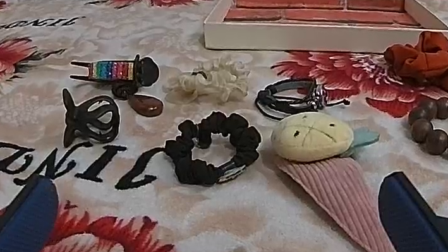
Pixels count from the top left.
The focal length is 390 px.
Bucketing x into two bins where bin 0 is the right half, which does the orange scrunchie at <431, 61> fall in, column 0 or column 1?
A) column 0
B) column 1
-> A
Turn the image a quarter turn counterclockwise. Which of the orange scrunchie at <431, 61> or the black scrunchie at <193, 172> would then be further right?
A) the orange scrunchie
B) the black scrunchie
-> B
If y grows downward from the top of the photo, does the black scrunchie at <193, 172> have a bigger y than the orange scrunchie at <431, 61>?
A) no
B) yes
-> B
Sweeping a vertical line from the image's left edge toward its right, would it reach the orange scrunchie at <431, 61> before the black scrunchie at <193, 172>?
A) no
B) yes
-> A
